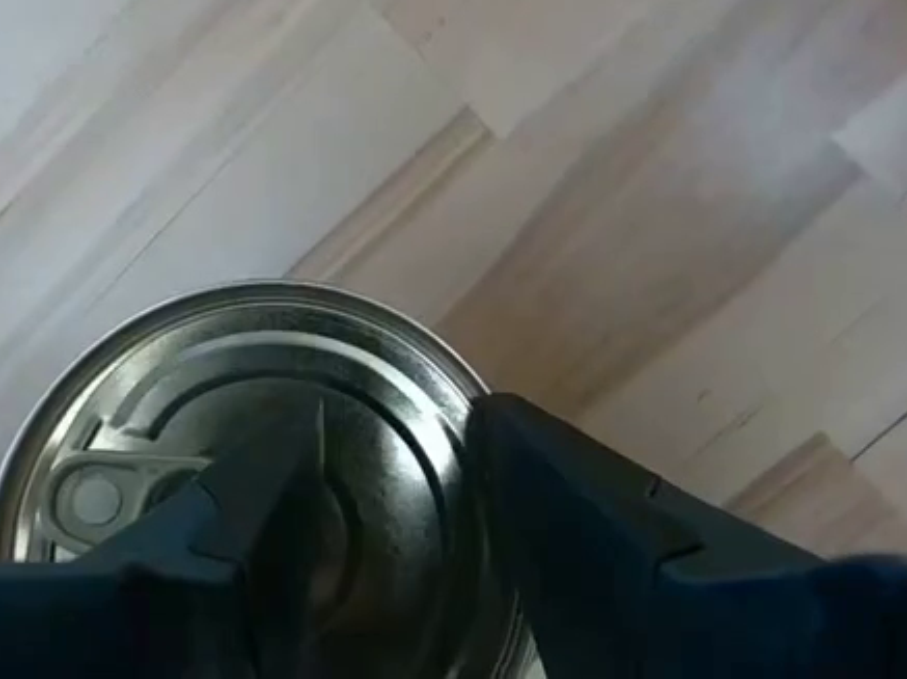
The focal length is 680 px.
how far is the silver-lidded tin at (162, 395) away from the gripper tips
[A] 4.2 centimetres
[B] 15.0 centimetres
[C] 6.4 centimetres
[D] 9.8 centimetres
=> [A] 4.2 centimetres
